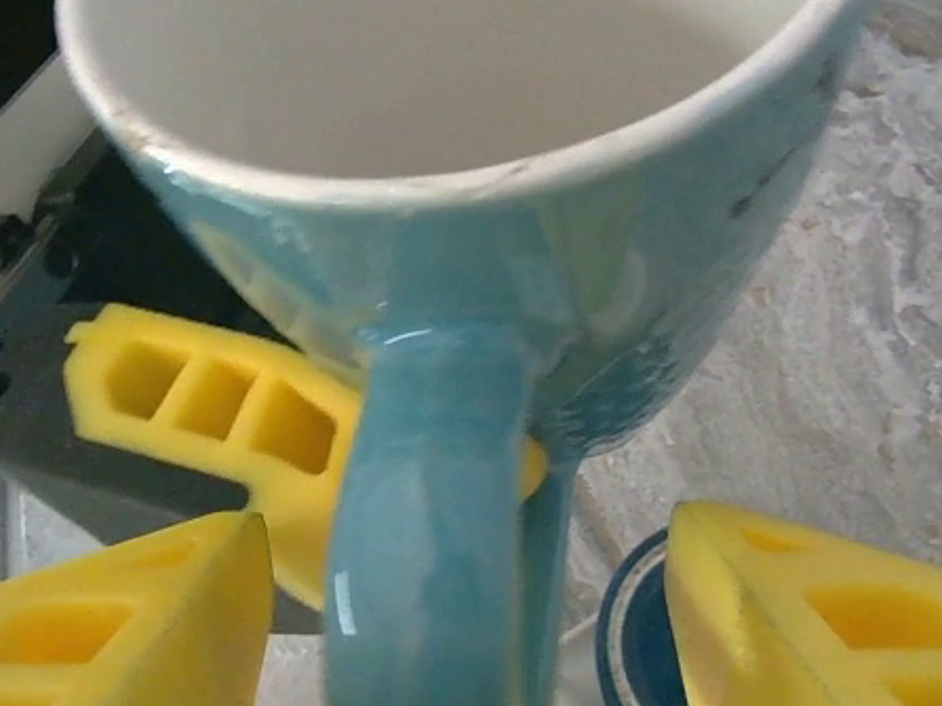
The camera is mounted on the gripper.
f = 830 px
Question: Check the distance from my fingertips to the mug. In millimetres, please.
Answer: 69 mm

